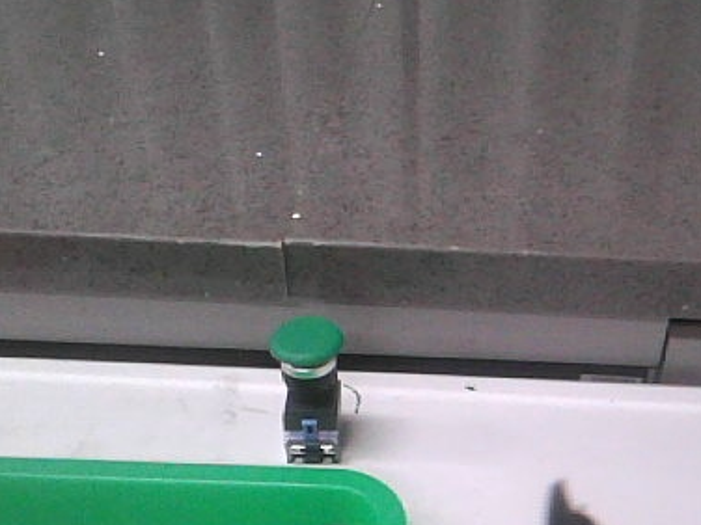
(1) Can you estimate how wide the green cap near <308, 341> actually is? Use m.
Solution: Maybe 0.036 metres.
